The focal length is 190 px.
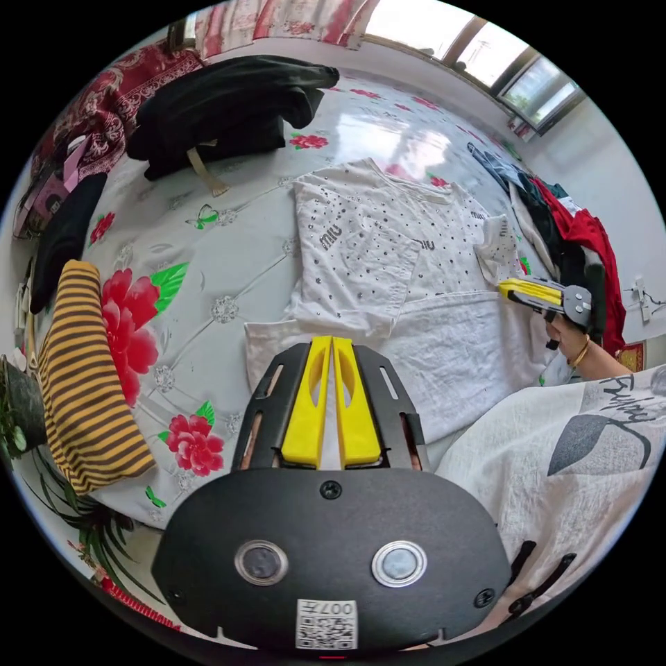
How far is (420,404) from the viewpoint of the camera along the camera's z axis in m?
0.323

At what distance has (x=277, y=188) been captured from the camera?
1.121 ft

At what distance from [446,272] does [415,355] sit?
21.2cm

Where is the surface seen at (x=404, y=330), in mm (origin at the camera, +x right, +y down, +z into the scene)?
(124, -14, 340)

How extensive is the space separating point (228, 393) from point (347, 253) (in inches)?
12.45

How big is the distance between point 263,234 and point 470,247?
0.509 meters

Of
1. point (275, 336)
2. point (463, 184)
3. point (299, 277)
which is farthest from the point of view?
point (463, 184)

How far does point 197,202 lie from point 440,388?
0.647 m

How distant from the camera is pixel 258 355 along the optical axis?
0.270 metres

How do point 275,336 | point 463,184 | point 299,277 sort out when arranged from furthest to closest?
point 463,184 → point 299,277 → point 275,336

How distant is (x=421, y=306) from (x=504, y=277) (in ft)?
1.193

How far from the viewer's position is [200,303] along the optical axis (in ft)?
0.919

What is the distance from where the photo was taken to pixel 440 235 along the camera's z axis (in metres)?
0.399

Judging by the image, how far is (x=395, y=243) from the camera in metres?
0.363

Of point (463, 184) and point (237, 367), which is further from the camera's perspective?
point (463, 184)

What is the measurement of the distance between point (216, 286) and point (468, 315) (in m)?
0.510

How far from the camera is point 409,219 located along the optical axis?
0.388 m

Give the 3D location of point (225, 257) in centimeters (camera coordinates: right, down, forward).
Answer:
(-20.0, -14.6, 29.9)

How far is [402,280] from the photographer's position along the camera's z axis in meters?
0.350

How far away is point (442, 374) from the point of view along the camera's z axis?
1.127 feet

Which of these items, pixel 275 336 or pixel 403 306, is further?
pixel 403 306

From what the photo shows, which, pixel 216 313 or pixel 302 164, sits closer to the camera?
pixel 216 313

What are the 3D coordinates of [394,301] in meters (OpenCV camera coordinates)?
(0.105, -0.067, 0.341)
